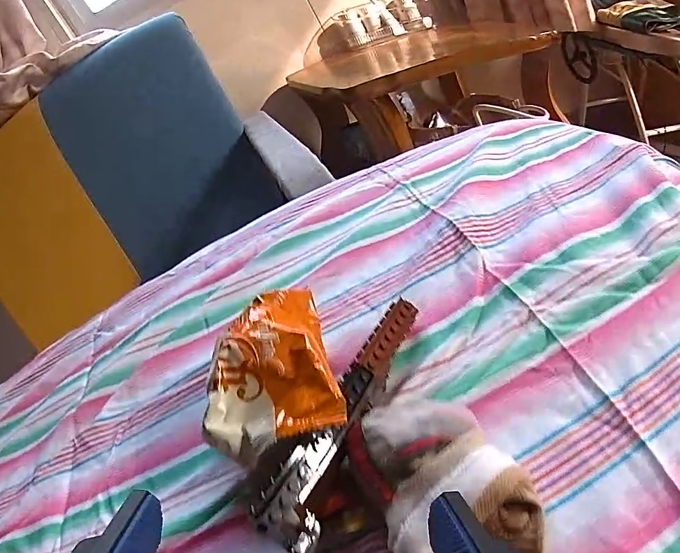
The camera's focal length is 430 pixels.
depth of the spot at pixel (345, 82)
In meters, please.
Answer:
Its depth is about 0.764 m.
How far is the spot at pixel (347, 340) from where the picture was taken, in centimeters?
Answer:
It's about 27.4 cm away.
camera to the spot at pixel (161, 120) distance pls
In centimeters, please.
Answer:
Somewhere near 84.8 cm.
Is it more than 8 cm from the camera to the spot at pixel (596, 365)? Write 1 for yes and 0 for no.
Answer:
1
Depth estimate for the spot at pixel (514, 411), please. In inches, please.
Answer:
Its depth is about 7.6 in.
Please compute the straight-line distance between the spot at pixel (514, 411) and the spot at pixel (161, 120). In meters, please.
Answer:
0.905 m or so.
